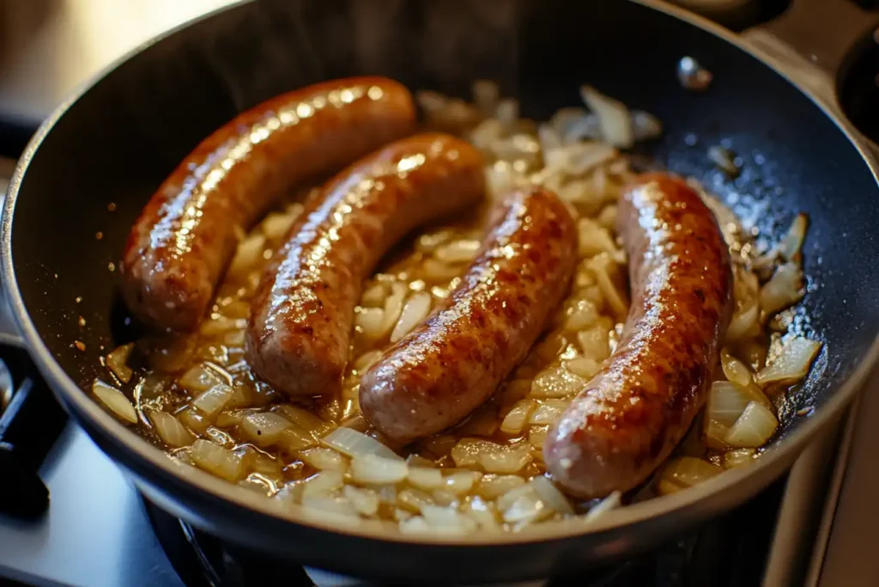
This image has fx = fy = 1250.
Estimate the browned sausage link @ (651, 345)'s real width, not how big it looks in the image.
3cm
